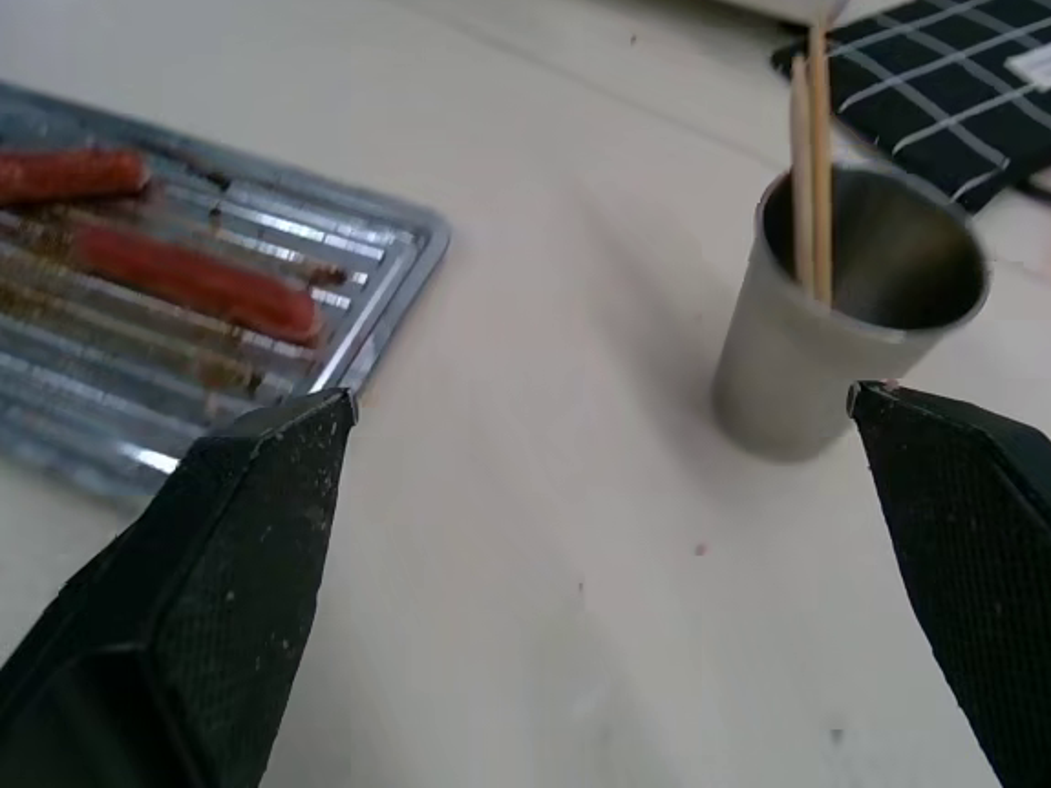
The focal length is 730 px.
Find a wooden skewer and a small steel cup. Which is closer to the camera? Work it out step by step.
Wooden skewer: pixel (797, 106), depth ≈ 19.1 cm
Small steel cup: pixel (911, 276), depth ≈ 22.0 cm
Depths: 19.1 < 22.0
Closer to the camera: wooden skewer
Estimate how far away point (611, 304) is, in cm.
28.4
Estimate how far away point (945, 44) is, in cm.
37.7
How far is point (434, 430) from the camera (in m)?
0.247
